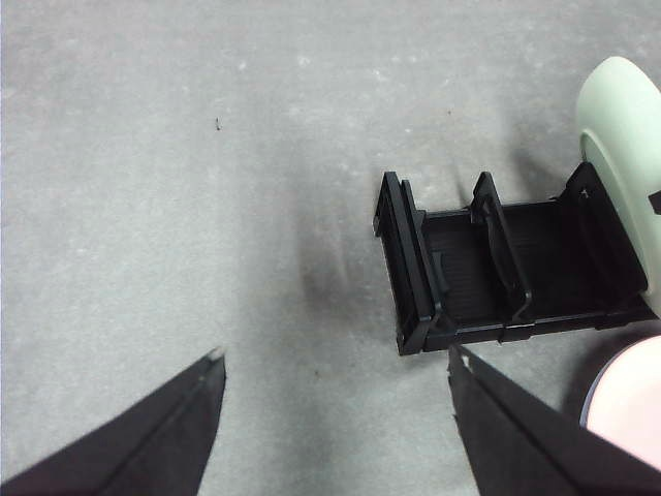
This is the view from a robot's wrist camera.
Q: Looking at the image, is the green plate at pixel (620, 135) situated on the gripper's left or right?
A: Right
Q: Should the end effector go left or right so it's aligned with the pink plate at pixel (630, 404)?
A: Right
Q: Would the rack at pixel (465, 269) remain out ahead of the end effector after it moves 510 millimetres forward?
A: No
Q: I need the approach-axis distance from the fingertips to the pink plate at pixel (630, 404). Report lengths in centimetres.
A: 18.1 centimetres
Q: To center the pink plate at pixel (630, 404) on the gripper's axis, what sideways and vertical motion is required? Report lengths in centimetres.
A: 21.5 centimetres right, then 15.9 centimetres down
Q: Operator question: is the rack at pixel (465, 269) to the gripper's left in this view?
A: No
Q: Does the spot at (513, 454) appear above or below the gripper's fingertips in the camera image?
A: Below
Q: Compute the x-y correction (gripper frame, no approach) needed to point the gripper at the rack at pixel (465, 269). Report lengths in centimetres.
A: 10.7 centimetres right, then 8.5 centimetres down
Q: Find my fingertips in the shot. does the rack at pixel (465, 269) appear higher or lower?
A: Higher
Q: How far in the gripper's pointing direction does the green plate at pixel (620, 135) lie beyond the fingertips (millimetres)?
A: 174 millimetres
